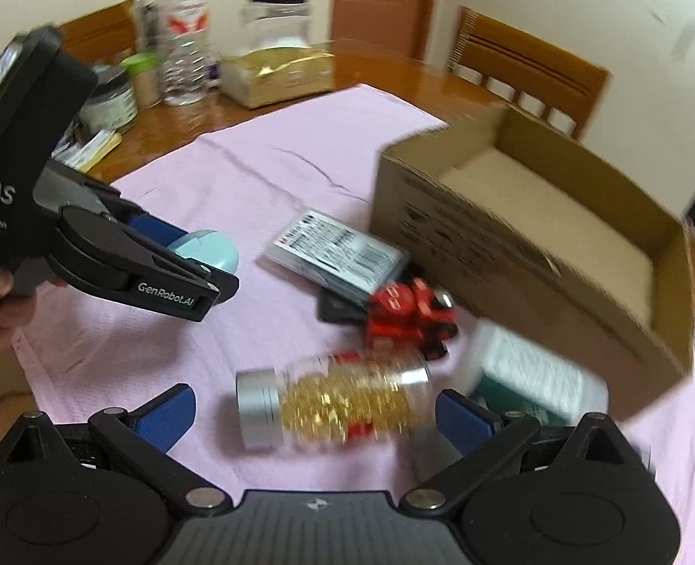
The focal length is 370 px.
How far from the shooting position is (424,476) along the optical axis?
16.4 cm

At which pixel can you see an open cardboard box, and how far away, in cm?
[555, 240], 31.0 cm

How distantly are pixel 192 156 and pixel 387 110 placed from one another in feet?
0.860

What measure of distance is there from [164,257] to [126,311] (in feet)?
0.319

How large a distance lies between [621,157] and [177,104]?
2.080 meters

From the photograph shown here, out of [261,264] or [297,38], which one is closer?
[261,264]

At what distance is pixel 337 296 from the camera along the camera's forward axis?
0.248 meters

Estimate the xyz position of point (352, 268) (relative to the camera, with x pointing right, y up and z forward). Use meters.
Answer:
(0.003, 0.009, 0.245)

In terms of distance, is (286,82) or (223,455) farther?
(286,82)

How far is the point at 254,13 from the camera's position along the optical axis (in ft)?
1.459

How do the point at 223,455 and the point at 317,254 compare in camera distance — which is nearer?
the point at 223,455

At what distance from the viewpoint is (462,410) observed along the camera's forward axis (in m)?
0.111

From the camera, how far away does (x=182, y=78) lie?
0.412 m

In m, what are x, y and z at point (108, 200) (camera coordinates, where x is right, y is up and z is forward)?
(-0.144, 0.052, 0.190)

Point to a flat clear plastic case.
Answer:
(334,247)

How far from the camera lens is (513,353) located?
0.167 m

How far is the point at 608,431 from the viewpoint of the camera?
0.071m

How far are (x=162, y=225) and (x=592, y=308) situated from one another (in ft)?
0.921

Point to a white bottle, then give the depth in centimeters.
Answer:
(524,365), 16.2 centimeters

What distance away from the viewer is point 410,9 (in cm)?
172.4
